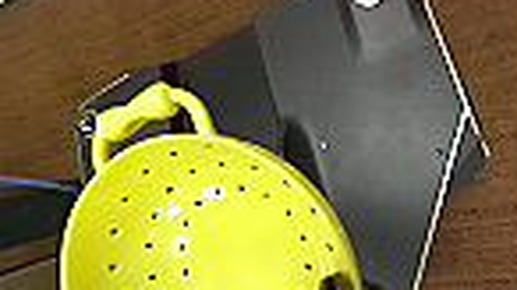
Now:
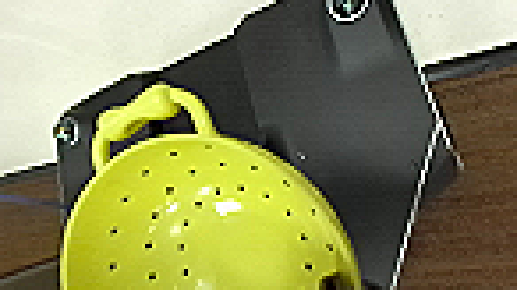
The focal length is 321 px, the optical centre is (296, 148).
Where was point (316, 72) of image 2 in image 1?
[338, 58]
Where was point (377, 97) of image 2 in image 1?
[401, 83]
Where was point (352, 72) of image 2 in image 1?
[375, 57]
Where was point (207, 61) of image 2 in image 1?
[225, 50]
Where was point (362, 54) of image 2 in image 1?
[386, 39]
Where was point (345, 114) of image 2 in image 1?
[368, 102]
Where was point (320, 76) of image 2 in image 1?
[341, 62]
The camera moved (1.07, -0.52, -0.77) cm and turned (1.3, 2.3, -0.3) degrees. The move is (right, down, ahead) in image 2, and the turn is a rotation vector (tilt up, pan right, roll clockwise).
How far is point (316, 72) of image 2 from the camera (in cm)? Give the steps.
Same point in image 1: (338, 58)
Lens distortion: small
Corrected for the turn = (338, 58) rotated by (-1.3, -2.3, 0.3) degrees = (325, 66)
Parallax in x = 325 - 316 = 9 px, too small to triangulate
Estimated depth ~ 43.6 cm
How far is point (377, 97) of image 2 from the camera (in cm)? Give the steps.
Same point in image 1: (401, 83)
Lens distortion: small
Corrected for the turn = (401, 83) rotated by (-1.3, -2.3, 0.3) degrees = (387, 92)
Parallax in x = 387 - 377 = 10 px
Pixels from centre = 387 - 296 = 91 px
Depth = (focal length * move right - pixels from centre * move ahead) / parallax = (321 * 1.07 - 91 * (-0.77)) / 10 = (343.47 - (-70.07)) / 10 = 413.54 / 10 = 41.4 cm
